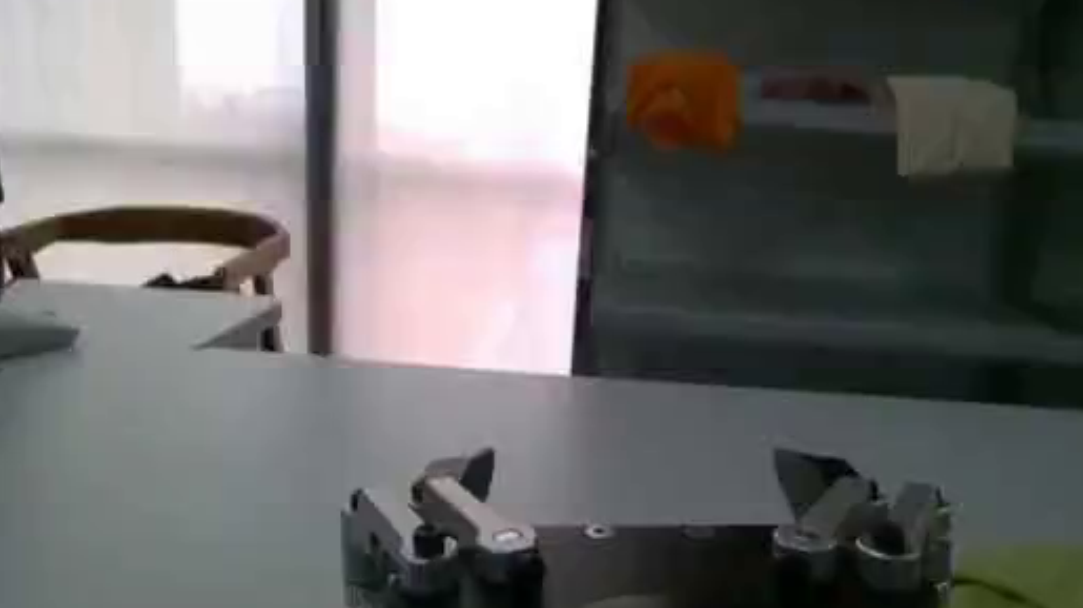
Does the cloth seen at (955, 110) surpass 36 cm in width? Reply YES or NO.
NO.
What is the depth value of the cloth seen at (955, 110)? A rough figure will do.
Looks like 113 cm.
